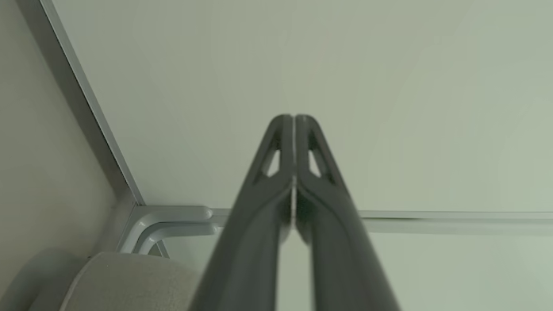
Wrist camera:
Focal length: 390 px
Of point (x=175, y=291) and point (x=56, y=263), the one in front from the camera's view is point (x=175, y=291).
The z-distance from the camera to point (x=115, y=302) is 618 mm.
Point (x=438, y=55) has a depth from the camera of 589 mm.
Point (x=378, y=188) is at a depth of 836 mm.
Ranking point (x=204, y=136) and point (x=128, y=45) by depth, the farther comes out as point (x=204, y=136).
The straight-line distance between point (x=204, y=136) and point (x=438, y=55) is 453 mm.
